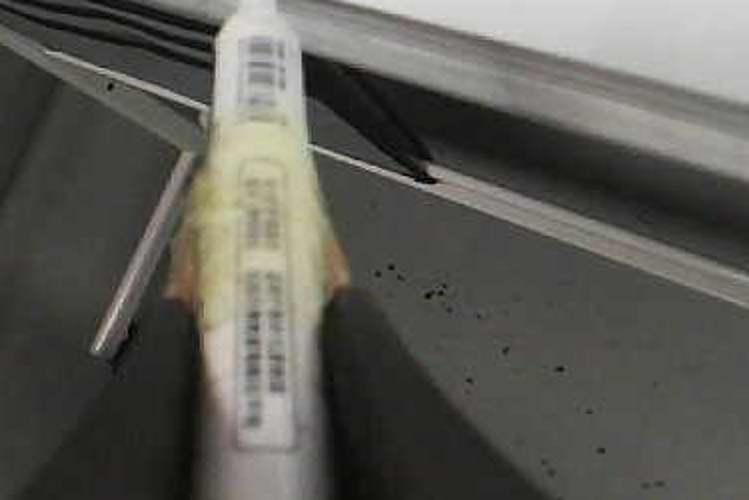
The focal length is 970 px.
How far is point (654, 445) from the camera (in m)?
0.925
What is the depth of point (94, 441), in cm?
8.3
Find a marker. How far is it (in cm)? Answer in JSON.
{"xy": [258, 167], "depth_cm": 12.3}
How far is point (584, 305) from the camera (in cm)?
99.8
